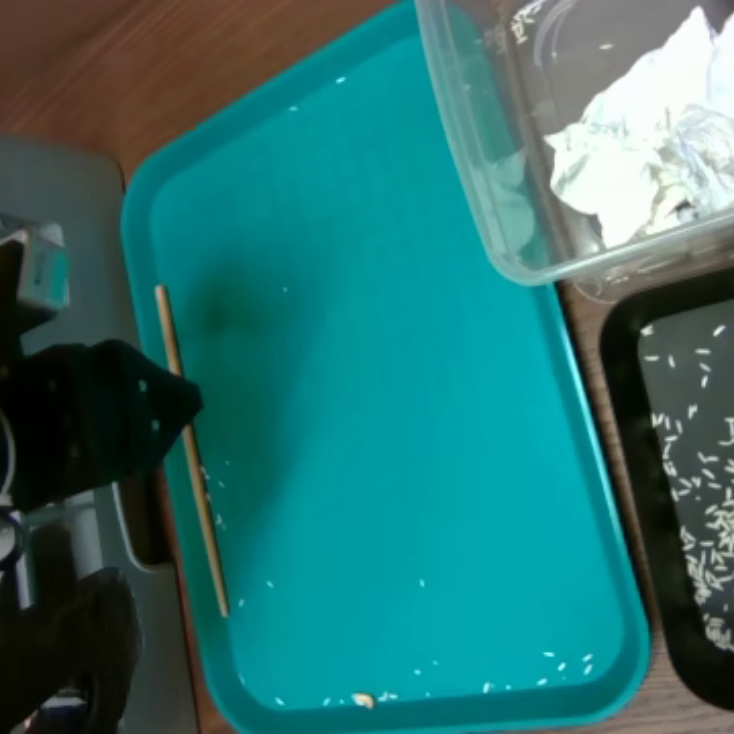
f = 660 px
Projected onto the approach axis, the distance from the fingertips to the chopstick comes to 15.2 inches.
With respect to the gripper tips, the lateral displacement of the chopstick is 8.5 inches to the left.
